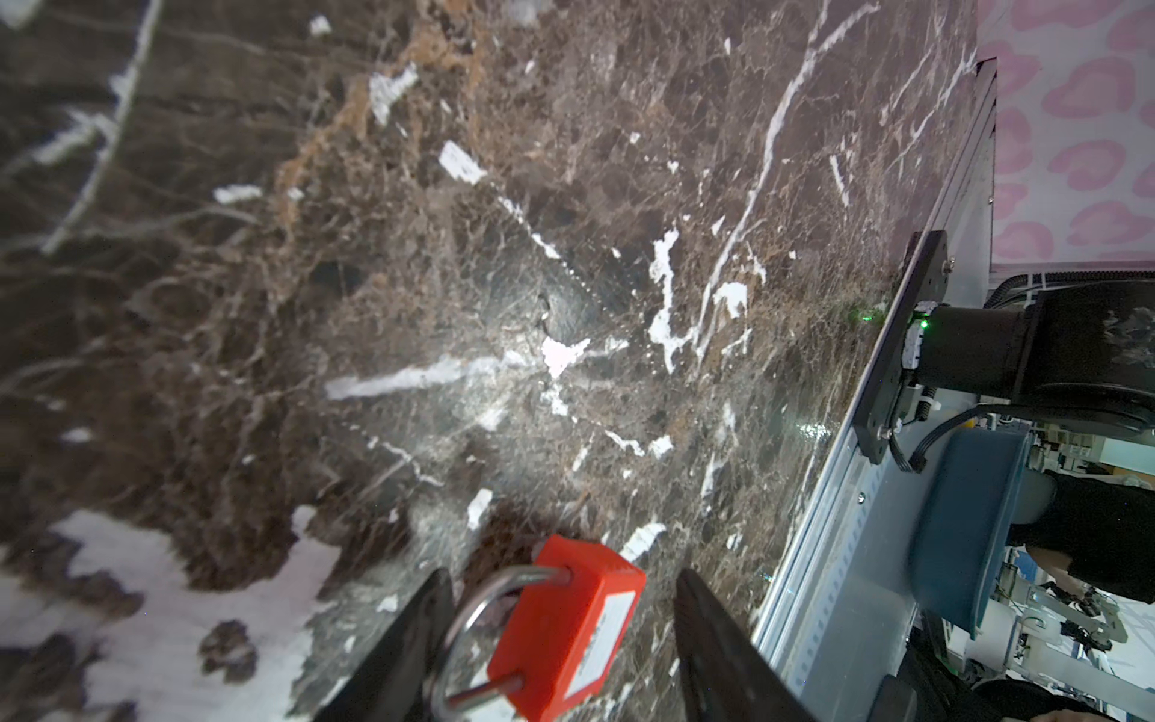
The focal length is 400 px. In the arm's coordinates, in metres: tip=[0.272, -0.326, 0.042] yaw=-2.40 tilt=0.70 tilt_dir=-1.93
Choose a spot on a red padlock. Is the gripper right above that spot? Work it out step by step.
Red padlock: pixel (571, 615)
Going straight down, the gripper lands at: (533, 569)
Offset right in the image ≈ 0.008 m
Offset up in the image ≈ -0.012 m
Image right, in the arm's axes = (cos(yaw), sin(yaw)) = (cos(-2.40), sin(-2.40)) = (-0.737, -0.675)
Image up, in the arm's axes = (-sin(yaw), cos(yaw)) = (0.675, -0.737)
Move = offset right × image right + offset up × image up = 0.008 × (-0.737, -0.675) + (-0.012) × (0.675, -0.737) = (-0.014, 0.003) m
New position = tip + move = (0.272, -0.326) + (-0.014, 0.003) = (0.258, -0.323) m
Length of the move = √((-0.014)² + 0.003²) = 0.014 m
Lined up (within 0.02 m)? 0.014 < 0.02, so yes
